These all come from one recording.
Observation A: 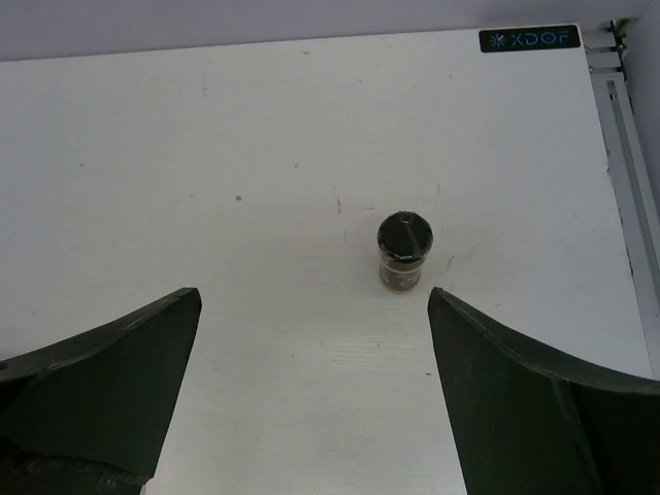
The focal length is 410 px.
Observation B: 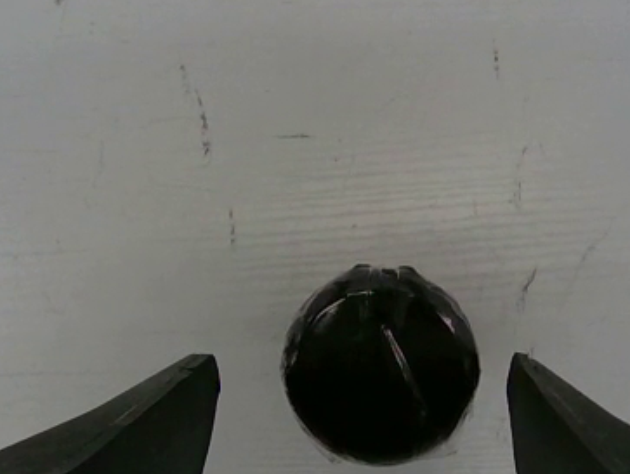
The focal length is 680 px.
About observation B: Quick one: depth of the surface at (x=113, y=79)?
around 10.1 inches
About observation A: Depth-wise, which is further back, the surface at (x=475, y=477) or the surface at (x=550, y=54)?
the surface at (x=550, y=54)
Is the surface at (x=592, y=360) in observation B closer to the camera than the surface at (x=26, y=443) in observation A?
no
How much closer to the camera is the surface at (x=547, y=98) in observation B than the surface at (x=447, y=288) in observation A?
6.0 inches
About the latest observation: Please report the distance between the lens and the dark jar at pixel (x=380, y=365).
around 5.3 inches
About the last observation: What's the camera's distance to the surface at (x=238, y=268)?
around 9.8 inches
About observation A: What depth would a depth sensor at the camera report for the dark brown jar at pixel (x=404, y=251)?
around 11.7 inches
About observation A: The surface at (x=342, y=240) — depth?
around 16.4 inches
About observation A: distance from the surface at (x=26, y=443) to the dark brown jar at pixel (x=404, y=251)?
around 10.1 inches
